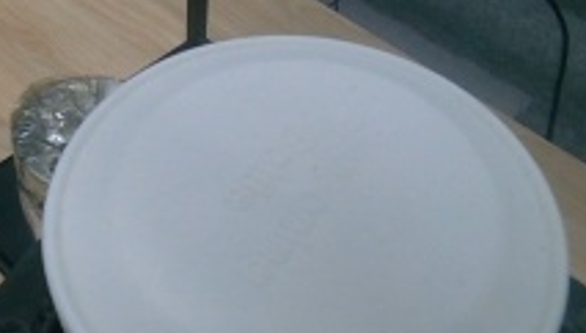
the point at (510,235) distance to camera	7.3 cm
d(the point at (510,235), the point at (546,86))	160.6 cm
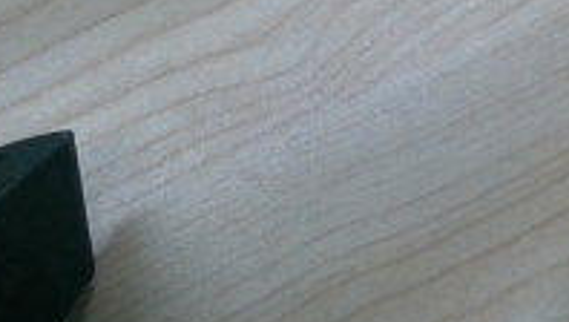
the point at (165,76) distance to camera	10.3 cm
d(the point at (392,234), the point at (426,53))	3.2 cm
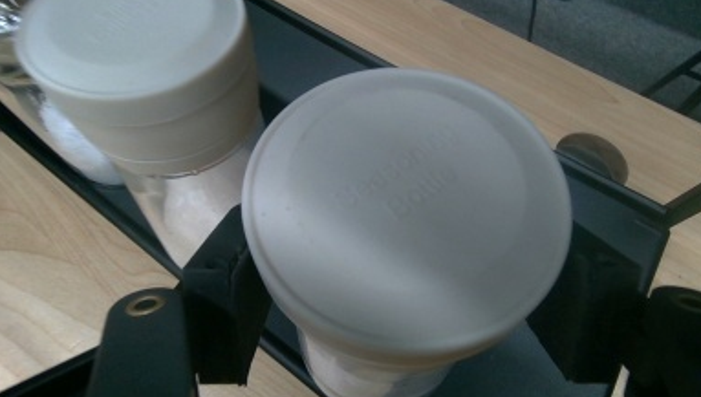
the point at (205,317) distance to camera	6.8 cm
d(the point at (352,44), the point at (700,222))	25.9 cm
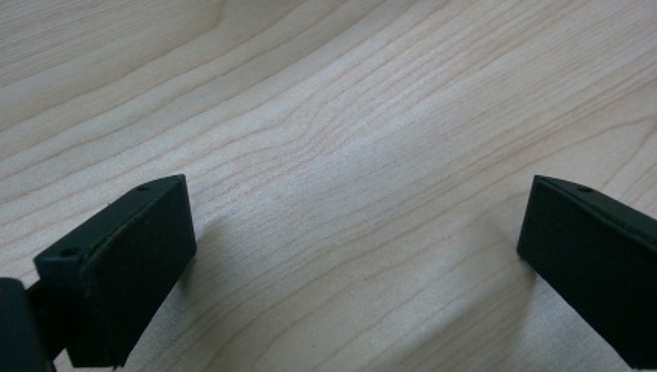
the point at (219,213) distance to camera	9.2 cm
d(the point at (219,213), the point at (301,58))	6.3 cm
